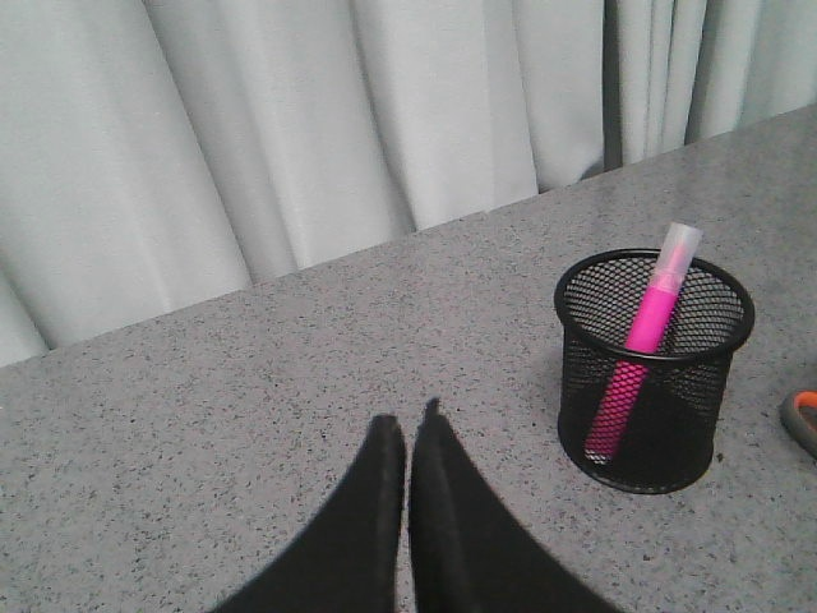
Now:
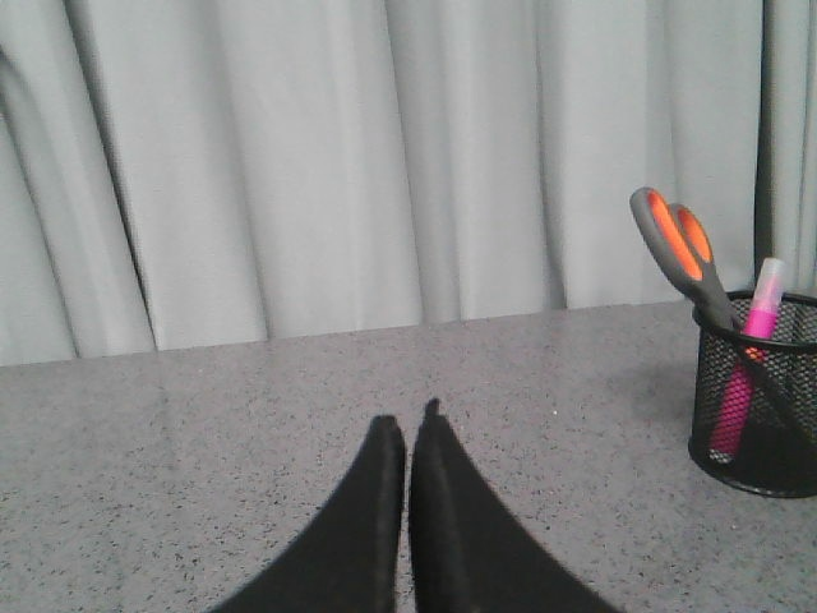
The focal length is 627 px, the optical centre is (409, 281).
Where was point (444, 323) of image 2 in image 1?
[277, 281]
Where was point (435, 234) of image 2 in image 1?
[242, 173]
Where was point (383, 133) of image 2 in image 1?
[131, 56]
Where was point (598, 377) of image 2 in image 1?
[465, 338]
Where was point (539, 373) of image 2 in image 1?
[399, 344]
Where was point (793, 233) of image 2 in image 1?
[643, 101]
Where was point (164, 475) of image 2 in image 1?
out of view
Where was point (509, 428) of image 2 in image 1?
hidden
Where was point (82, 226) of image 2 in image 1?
out of view
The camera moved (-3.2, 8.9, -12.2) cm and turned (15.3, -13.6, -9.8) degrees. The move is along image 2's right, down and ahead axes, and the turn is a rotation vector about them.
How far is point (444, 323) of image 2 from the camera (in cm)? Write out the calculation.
Same point in image 1: (277, 281)
Lens distortion: small
Corrected for the turn = (277, 281) rotated by (-15.3, 13.6, 9.8) degrees = (413, 440)
Parallax in y = 440 - 323 = 117 px
Pixels from centre = 440 - 281 = 159 px
Depth = (focal length * move down - pixels from centre * move ahead) / parallax = (627 * 8.9 - 159 * (-12.2)) / 117 = (5580.3 - (-1939.8)) / 117 = 7520.1 / 117 = 64.3 cm
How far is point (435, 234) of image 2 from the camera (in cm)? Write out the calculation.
Same point in image 1: (242, 173)
Lens distortion: small
Corrected for the turn = (242, 173) rotated by (-15.3, 13.6, 9.8) degrees = (402, 329)
Parallax in y = 329 - 234 = 95 px
Pixels from centre = 329 - 281 = 48 px
Depth = (focal length * move down - pixels from centre * move ahead) / parallax = (627 * 8.9 - 48 * (-12.2)) / 95 = (5580.3 - (-585.6)) / 95 = 6165.9 / 95 = 64.9 cm
